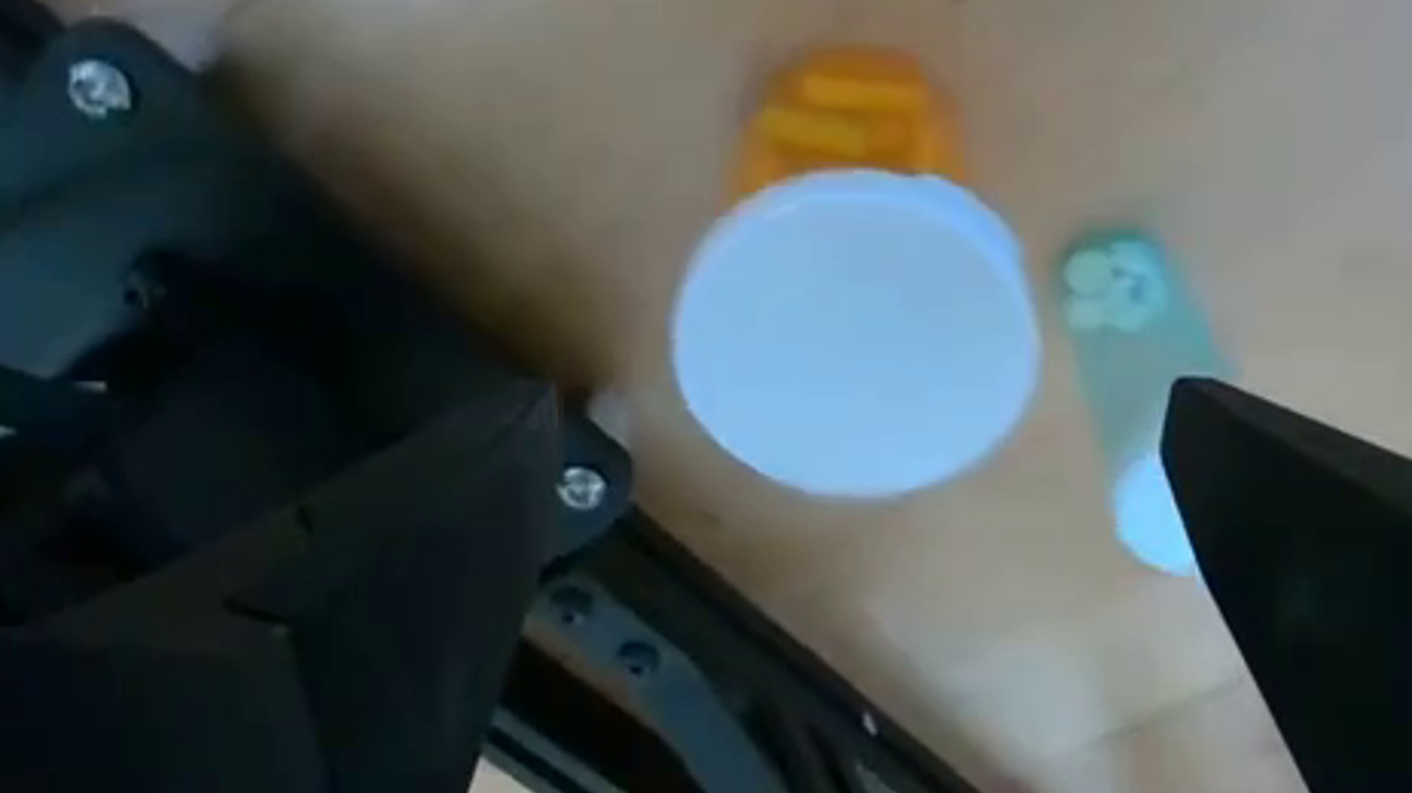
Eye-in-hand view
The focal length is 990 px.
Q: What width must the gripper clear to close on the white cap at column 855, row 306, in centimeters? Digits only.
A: 4.6
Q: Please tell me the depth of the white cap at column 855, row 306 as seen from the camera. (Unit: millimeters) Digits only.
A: 124
